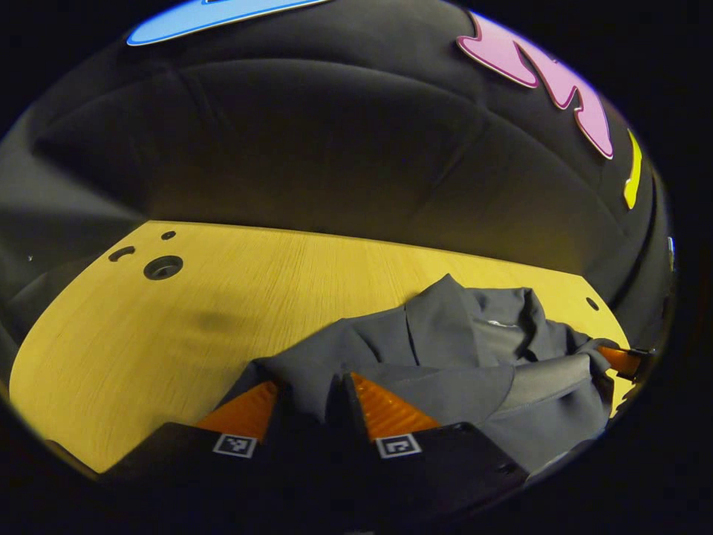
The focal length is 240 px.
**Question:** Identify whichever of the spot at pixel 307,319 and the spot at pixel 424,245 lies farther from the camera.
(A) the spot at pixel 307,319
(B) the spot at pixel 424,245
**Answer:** B

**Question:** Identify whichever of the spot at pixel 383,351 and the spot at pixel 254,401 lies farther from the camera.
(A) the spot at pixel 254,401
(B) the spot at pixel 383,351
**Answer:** B

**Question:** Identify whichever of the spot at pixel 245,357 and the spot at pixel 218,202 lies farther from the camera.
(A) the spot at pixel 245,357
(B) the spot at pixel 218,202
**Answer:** B

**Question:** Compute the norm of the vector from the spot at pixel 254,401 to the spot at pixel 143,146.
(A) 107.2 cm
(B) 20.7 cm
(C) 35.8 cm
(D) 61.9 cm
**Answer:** C

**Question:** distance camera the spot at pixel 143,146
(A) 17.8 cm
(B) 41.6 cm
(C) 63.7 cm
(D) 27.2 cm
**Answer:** A

